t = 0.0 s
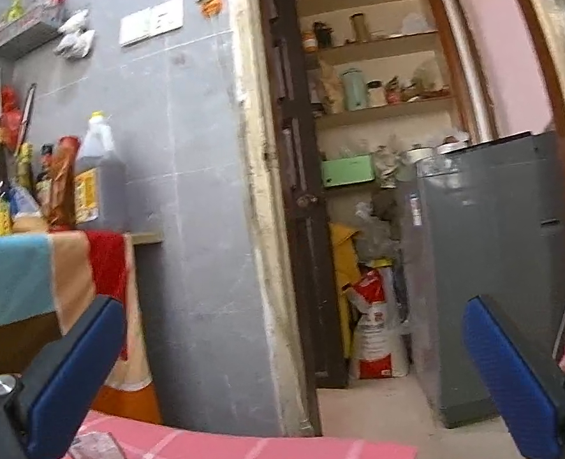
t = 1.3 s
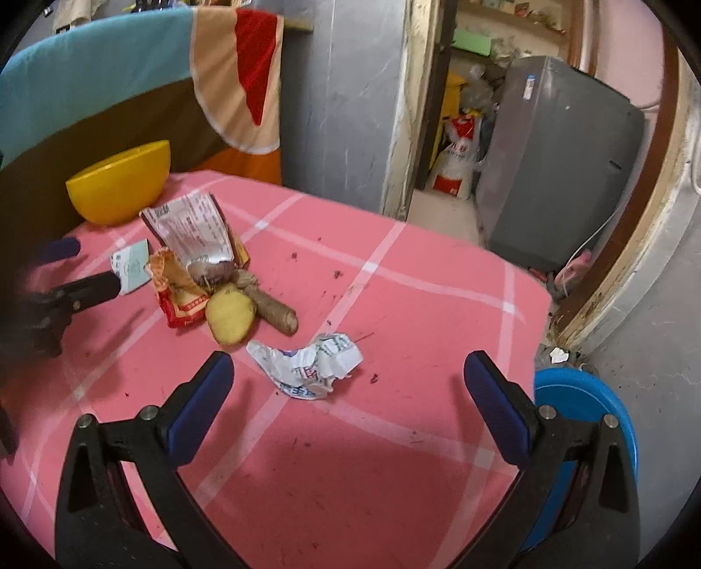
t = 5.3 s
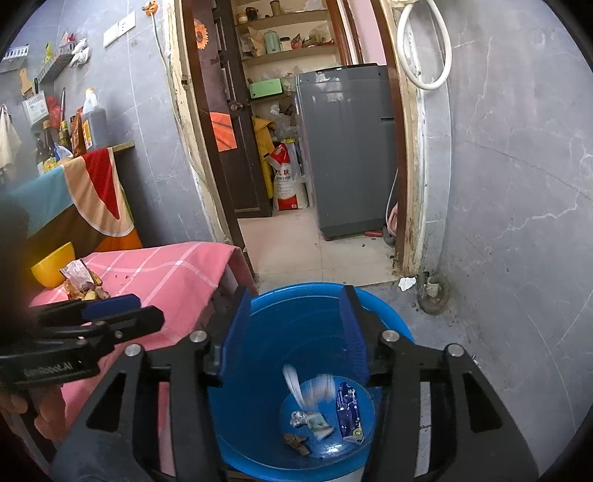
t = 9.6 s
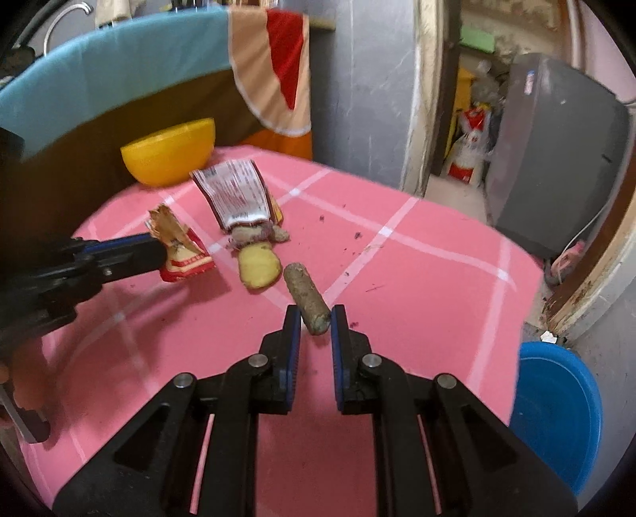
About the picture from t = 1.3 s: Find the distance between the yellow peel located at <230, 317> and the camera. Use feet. It's 0.5 feet away.
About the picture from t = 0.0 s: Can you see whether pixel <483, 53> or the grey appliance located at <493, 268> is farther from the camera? Pixel <483, 53>, I'd say.
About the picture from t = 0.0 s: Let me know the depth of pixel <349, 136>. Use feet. Pixel <349, 136> sits about 6.5 feet away.
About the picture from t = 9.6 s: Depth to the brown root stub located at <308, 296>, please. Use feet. Its depth is about 0.4 feet.
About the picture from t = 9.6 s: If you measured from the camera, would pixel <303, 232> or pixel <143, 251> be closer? Pixel <143, 251> sits closer.
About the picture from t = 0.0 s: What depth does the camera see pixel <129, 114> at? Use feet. Around 2.6 feet.
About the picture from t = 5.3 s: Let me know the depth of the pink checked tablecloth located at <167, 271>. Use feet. The camera is 0.9 feet from the pink checked tablecloth located at <167, 271>.
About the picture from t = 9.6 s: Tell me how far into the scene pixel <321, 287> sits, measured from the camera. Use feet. Pixel <321, 287> sits about 0.5 feet away.
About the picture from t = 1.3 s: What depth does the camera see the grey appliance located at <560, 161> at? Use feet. Approximately 2.0 feet.
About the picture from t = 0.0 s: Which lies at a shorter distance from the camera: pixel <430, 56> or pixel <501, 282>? Pixel <501, 282> is nearer the lens.
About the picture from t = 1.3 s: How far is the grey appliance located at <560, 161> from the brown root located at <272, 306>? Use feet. Around 3.2 feet, point to point.
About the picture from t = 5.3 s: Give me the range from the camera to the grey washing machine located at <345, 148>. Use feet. 3.1 feet, roughly.
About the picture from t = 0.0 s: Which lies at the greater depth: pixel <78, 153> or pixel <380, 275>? My answer is pixel <380, 275>.
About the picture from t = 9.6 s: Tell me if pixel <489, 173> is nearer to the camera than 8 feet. Yes
